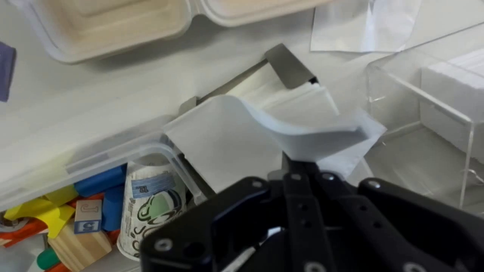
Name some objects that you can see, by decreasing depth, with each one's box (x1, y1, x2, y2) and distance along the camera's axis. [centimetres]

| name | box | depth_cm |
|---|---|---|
| clear plastic bin | [358, 24, 484, 214] | 37.3 |
| wooden letter block | [48, 220, 112, 272] | 37.2 |
| wooden letter block | [74, 200, 102, 234] | 34.4 |
| blue toy block | [102, 185, 124, 231] | 33.8 |
| blue toy block | [74, 165, 126, 197] | 33.1 |
| clear plastic bag | [311, 0, 422, 52] | 30.7 |
| paper cup | [117, 154, 186, 260] | 30.1 |
| white paper stack | [420, 49, 484, 163] | 29.9 |
| purple object | [0, 42, 16, 102] | 27.8 |

